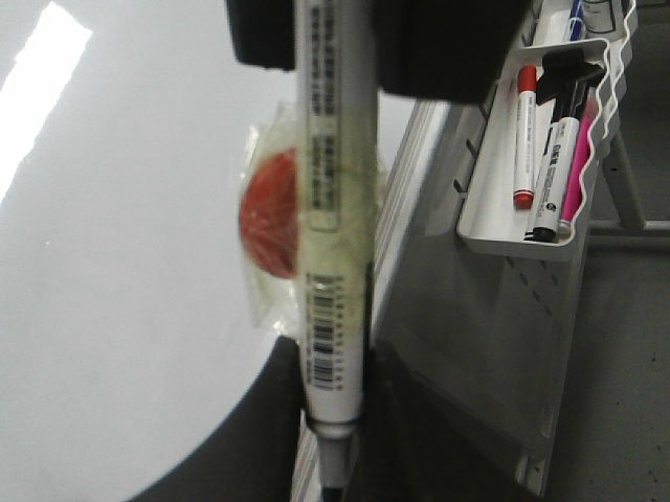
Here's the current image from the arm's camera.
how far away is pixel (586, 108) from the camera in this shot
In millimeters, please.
Its depth is about 408 millimeters.

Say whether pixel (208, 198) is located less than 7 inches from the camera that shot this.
No.

